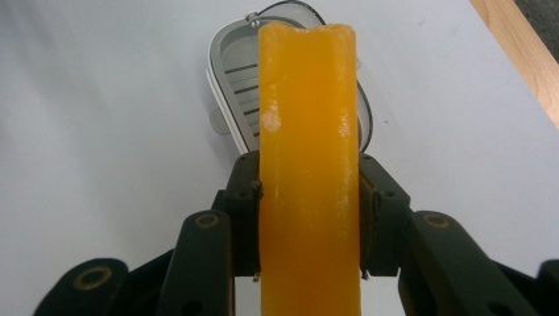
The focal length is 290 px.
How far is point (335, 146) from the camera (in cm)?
8.2
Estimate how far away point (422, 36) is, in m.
0.25
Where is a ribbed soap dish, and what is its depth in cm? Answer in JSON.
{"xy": [240, 99], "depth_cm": 18.4}
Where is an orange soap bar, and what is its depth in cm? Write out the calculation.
Position in the image: (307, 158)
Endpoints: (259, 169), (357, 169)
Size in the image = 357 - 259 = 98 px
True size ≈ 2.9 cm
Distance from the camera = focal length · true size / size in the image = 290 · 2.9 / 98 = 8.6 cm
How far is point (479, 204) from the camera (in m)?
0.23
